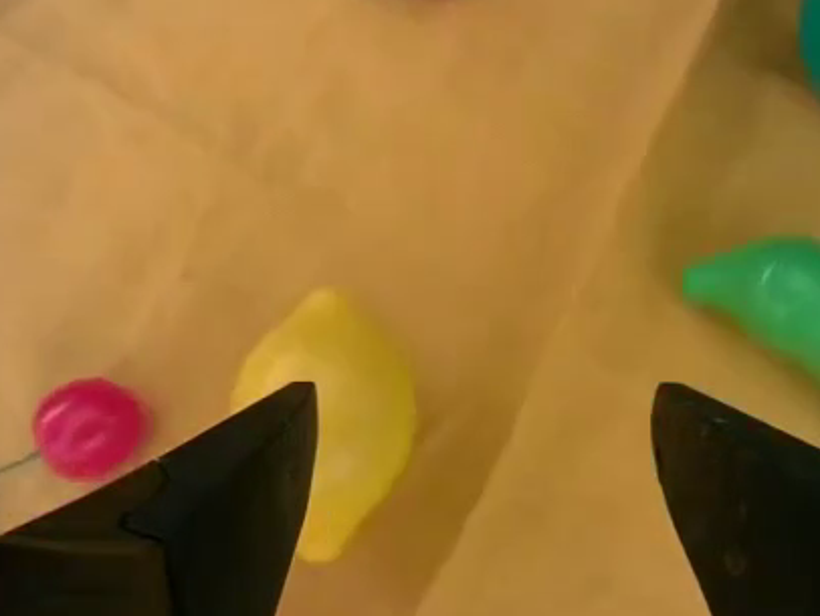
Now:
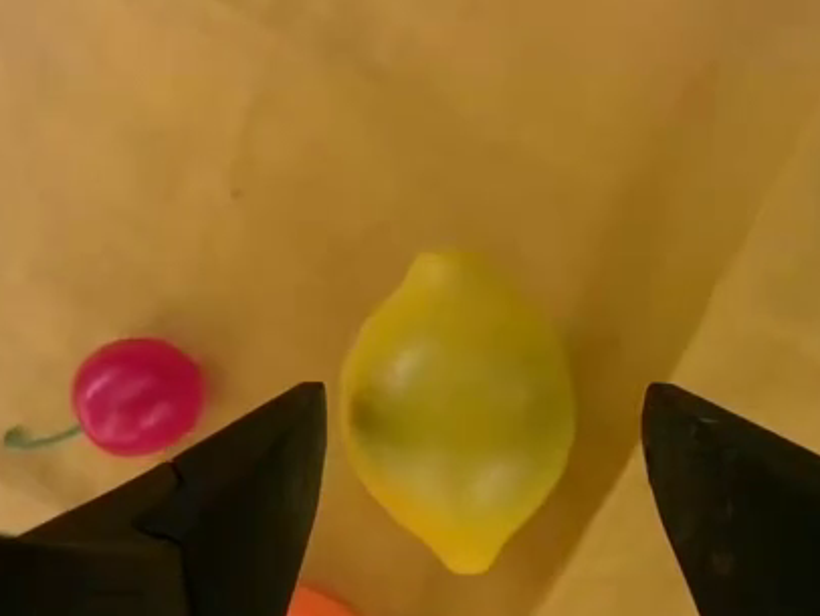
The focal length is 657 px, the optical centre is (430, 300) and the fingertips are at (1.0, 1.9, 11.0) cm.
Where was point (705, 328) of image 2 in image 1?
[540, 369]
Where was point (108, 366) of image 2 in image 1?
[67, 397]
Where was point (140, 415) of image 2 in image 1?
[89, 436]
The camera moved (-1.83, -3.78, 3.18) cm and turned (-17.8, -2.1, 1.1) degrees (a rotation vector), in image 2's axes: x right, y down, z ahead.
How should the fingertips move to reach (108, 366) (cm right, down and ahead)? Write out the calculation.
Match in image 1: (67, 397)
Lens distortion: small
Corrected for the turn = (67, 397) rotated by (17.8, 2.1, -1.1) degrees = (97, 198)
Parallax in y = 198 - 366 = -168 px
Pixels from centre = 198 - 300 = -102 px
Depth = (focal length × move down - pixels from centre × move ahead) / parallax = (657 × (-3.78) - (-102) × 3.18) / (-168) = (-2483.46 - (-324.36)) / (-168) = -2159.1 / (-168) = 12.9 cm
Right of the camera = (x - centre x) × depth / focal length = (108 - 430) × 12.9 / 657 = -6.3 cm
Down from the camera = (y - centre y) × depth / focal length = (366 - 300) × 12.9 / 657 = 1.3 cm
From the fingertips = (right, down, depth) - fingertips = (-6.3, 1.3, 12.9) - (1.0, 1.9, 11.0) = (-7.3, -0.6, 1.9) cm
Between the fingers? no
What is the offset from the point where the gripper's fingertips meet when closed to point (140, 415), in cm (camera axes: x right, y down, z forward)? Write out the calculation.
Match in image 1: (89, 436)
Lens distortion: small
Corrected for the turn = (89, 436) rotated by (17.8, 2.1, -1.1) degrees = (125, 235)
Parallax in y = 235 - 415 = -180 px
Pixels from centre = 235 - 300 = -65 px
Depth = (focal length × move down - pixels from centre × move ahead) / parallax = (657 × (-3.78) - (-65) × 3.18) / (-180) = (-2483.46 - (-206.7)) / (-180) = -2276.76 / (-180) = 12.6 cm
Right of the camera = (x - centre x) × depth / focal length = (140 - 430) × 12.6 / 657 = -5.6 cm
Down from the camera = (y - centre y) × depth / focal length = (415 - 300) × 12.6 / 657 = 2.2 cm
From the fingertips = (right, down, depth) - fingertips = (-5.6, 2.2, 12.6) - (1.0, 1.9, 11.0) = (-6.6, 0.3, 1.6) cm
Between the fingers? no
